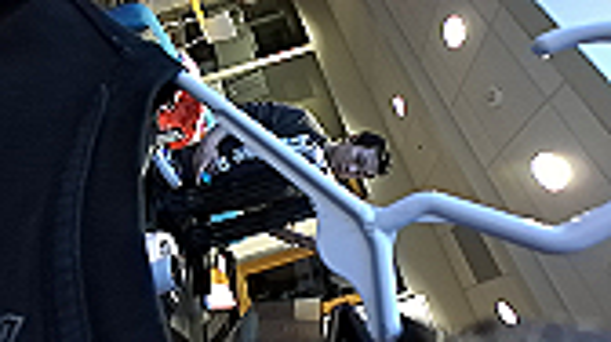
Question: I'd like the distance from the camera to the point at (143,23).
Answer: 5.1 ft

